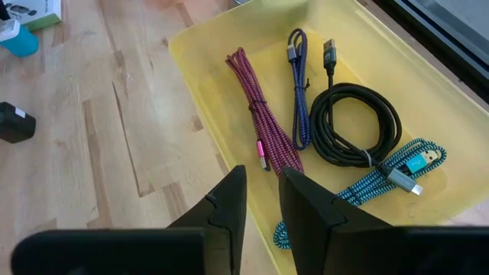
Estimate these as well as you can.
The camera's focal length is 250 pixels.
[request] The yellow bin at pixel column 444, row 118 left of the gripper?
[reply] no
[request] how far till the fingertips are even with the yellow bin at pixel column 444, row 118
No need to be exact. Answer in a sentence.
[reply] The fingertips would draw level with the yellow bin at pixel column 444, row 118 after a forward move of 14 centimeters.
